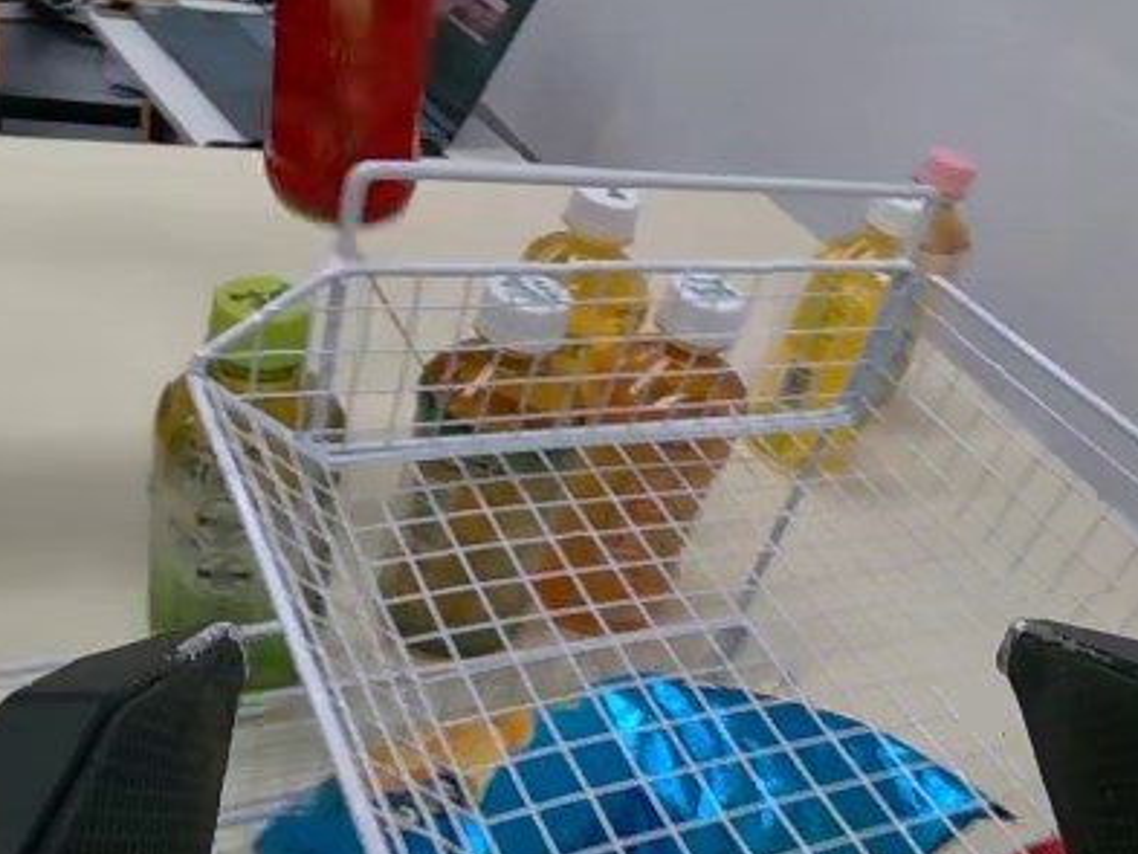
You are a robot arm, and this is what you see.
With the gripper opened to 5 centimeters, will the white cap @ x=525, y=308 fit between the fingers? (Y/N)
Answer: Y
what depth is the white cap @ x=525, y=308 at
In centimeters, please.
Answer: 35.4
